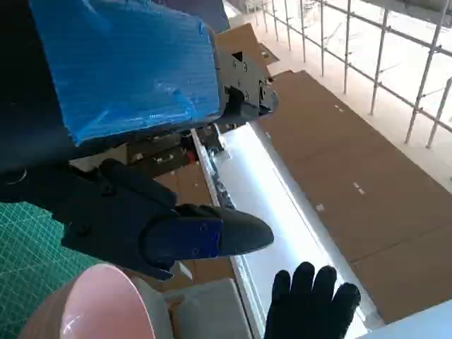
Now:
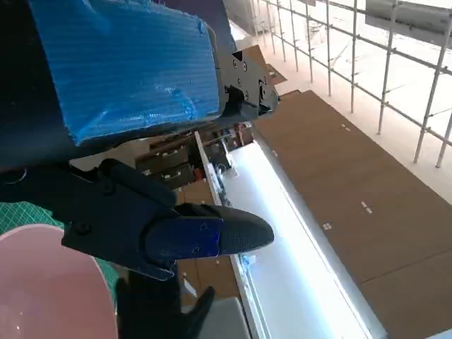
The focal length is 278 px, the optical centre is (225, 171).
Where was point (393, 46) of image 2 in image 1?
[387, 25]
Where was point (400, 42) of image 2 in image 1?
[395, 20]
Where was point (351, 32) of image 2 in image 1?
[345, 9]
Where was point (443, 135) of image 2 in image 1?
[434, 115]
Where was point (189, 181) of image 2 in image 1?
[182, 164]
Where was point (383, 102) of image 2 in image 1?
[376, 83]
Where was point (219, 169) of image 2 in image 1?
[211, 152]
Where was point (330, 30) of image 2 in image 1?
[324, 7]
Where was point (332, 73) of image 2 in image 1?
[325, 52]
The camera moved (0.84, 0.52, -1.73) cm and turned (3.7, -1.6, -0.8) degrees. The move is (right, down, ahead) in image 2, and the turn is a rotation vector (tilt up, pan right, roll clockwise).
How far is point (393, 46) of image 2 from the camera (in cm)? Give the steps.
Match in image 1: (387, 25)
Lens distortion: small
With the camera's turn undone = (387, 25) rotated by (-3.7, 1.6, 0.8) degrees = (394, 47)
Parallax in x = 394 - 393 = 1 px, too small to triangulate
Depth by eye ≈ 303.4 cm
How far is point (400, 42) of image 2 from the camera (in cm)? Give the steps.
Match in image 1: (395, 20)
Lens distortion: small
With the camera's turn undone = (395, 20) rotated by (-3.7, 1.6, 0.8) degrees = (402, 42)
Parallax in x = 402 - 400 = 2 px, too small to triangulate
Depth by eye ≈ 298.5 cm
